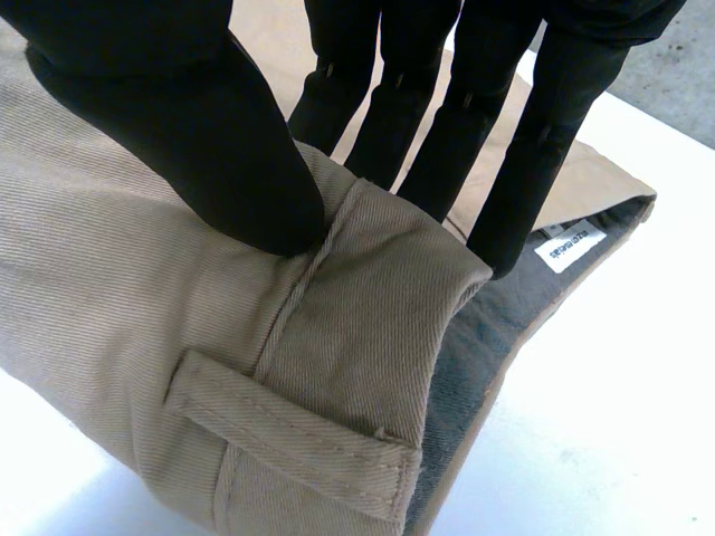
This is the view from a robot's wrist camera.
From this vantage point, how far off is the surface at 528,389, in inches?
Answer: 6.5 inches
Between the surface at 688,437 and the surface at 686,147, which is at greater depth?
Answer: the surface at 686,147
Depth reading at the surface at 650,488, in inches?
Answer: 6.1 inches
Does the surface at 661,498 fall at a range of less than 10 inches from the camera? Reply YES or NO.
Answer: YES
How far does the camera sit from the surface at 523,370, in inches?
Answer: 6.8 inches
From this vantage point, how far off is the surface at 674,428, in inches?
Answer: 6.9 inches
